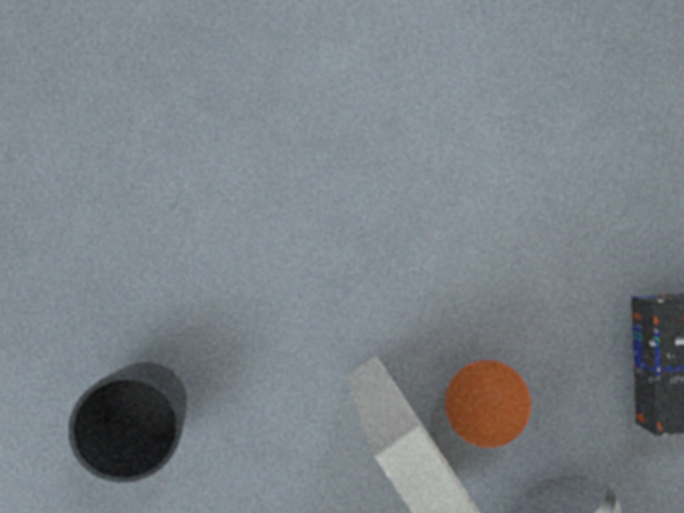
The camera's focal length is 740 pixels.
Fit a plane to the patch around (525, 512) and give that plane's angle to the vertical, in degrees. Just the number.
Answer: 0
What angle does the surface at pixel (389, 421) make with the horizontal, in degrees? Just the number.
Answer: 90
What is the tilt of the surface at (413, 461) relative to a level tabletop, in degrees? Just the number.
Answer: 0
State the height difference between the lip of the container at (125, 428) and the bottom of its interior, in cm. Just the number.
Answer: 4.9
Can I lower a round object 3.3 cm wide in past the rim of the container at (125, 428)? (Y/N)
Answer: Y
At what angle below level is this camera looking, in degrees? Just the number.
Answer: 85
